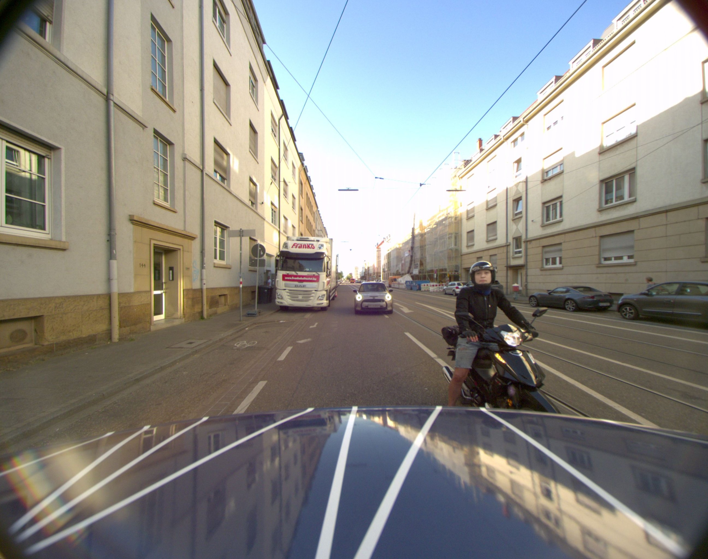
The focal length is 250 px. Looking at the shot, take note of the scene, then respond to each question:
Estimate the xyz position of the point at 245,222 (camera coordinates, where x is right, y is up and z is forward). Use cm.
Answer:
(-582, 313, 1312)

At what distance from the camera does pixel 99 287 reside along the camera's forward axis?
17.5 feet

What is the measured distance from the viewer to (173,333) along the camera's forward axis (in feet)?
23.7

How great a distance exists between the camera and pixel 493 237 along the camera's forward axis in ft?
81.5

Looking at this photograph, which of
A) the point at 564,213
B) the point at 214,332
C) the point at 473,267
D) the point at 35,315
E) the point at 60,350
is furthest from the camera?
the point at 473,267

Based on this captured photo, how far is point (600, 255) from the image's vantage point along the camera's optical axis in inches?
566

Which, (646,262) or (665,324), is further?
(646,262)

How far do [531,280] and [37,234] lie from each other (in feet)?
81.3

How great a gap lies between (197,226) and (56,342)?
535 cm

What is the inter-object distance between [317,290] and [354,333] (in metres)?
4.33

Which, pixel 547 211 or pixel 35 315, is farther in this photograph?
pixel 547 211

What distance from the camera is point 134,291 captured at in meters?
6.25

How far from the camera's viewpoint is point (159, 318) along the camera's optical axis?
7776 mm

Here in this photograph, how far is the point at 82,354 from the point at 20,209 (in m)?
2.79

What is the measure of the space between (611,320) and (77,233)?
17.2 meters

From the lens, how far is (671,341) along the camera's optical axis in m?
6.75

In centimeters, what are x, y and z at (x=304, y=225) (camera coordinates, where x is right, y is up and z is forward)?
(-673, 749, 3301)

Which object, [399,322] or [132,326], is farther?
[399,322]

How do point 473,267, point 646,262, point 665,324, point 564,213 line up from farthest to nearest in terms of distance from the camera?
point 473,267, point 564,213, point 646,262, point 665,324

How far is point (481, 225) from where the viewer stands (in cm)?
2678

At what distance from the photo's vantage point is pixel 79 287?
4.95m

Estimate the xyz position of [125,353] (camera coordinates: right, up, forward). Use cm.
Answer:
(-482, -150, 522)

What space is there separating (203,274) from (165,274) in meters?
1.29
